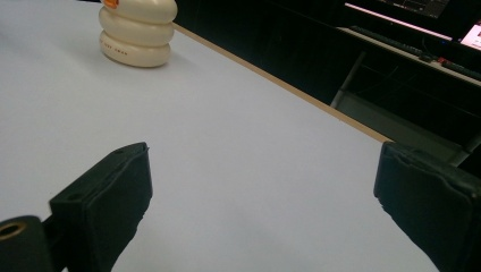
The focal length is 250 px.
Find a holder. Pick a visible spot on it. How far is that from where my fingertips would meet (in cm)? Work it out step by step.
Where the fingertips would meet: pixel (259, 150), depth ≈ 11.2 cm
Holder: pixel (137, 33), depth ≈ 33.2 cm
Forward = object depth - fingertip depth = 33.2 - 11.2 = 22.0 cm
Right of the fingertips ≈ -14.7 cm
Down from the fingertips ≈ -14.5 cm
Total distance = sqrt(forward^2 + right^2 + down^2) = sqrt(22.0^2 + (-14.7)^2 + (-14.5)^2) = 30.2 cm
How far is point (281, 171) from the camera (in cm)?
26.6
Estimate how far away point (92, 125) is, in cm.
23.6
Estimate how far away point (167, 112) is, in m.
0.29
